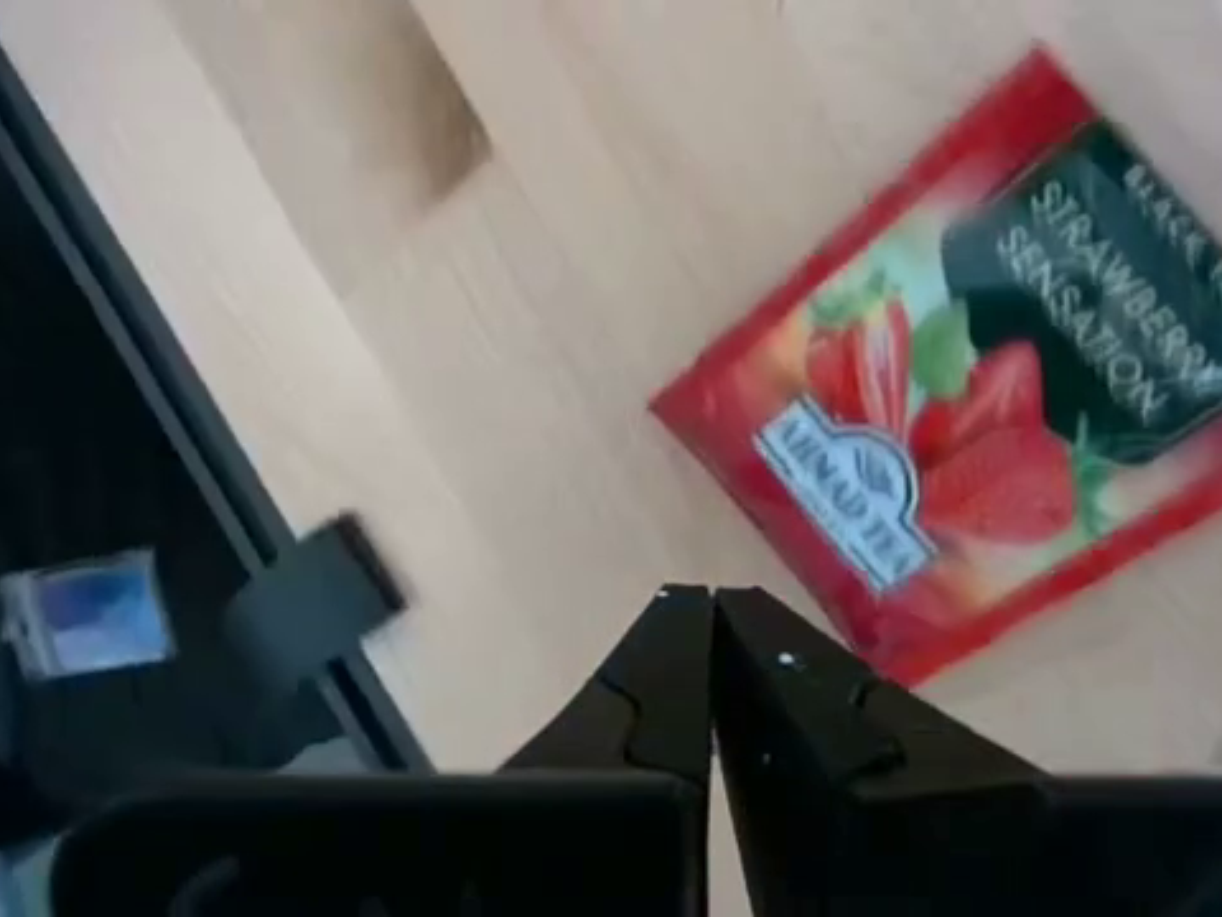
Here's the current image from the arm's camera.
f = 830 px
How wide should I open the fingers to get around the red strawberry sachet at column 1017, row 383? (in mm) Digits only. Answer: 78
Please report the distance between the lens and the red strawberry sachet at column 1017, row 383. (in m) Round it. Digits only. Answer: 0.12
